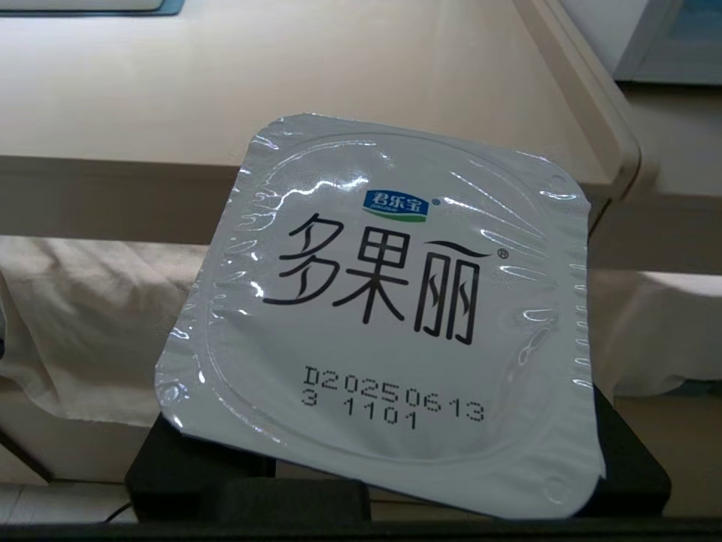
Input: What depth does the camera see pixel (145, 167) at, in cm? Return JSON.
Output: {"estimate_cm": 38.5}
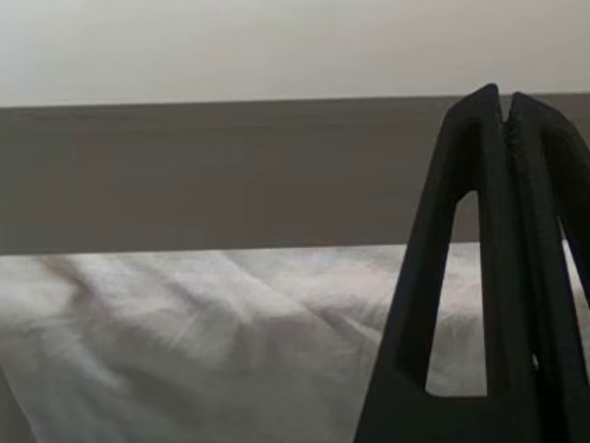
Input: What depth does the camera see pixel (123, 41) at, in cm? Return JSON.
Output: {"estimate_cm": 43.3}
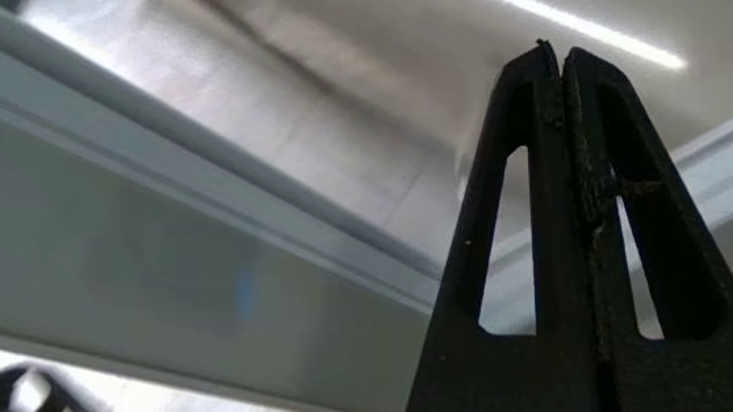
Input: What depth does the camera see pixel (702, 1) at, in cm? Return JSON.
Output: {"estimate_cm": 38.1}
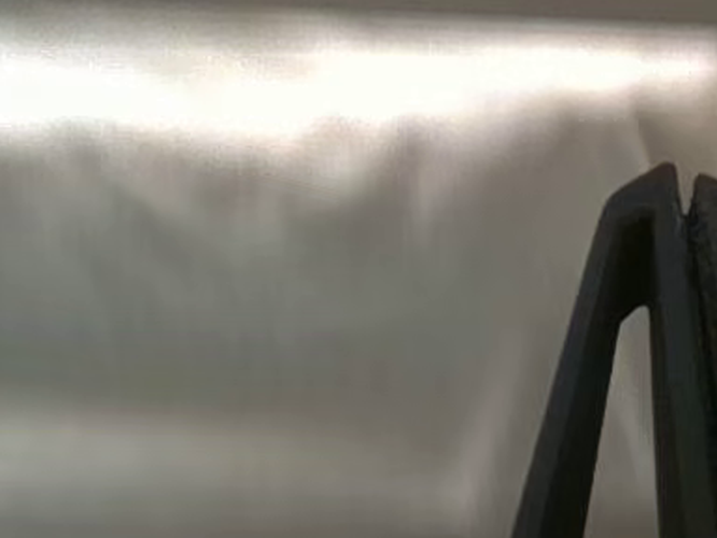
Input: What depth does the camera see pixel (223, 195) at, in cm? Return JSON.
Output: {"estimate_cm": 74.7}
